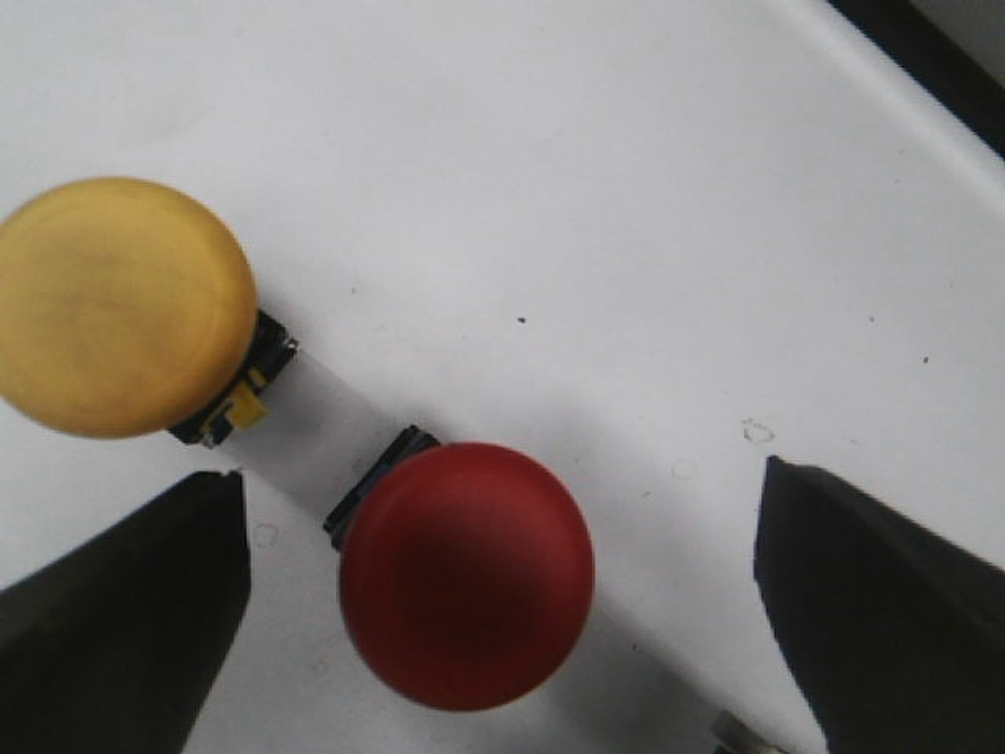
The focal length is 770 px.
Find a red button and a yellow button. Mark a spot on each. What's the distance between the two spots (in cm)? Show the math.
Red button: pixel (465, 581), depth: about 11.6 cm
Yellow button: pixel (131, 305), depth: about 11.2 cm
Gap in the image plane: about 6.3 cm
Depth gap = 11.6 - 11.2 = 0.4 cm
Straight-line distance = sqrt(gap in the image plane^2 + depth gap^2) = sqrt(6.3^2 + 0.4^2) = 6.3 cm
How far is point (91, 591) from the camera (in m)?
0.077
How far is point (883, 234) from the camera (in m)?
0.228
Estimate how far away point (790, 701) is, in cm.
20.4
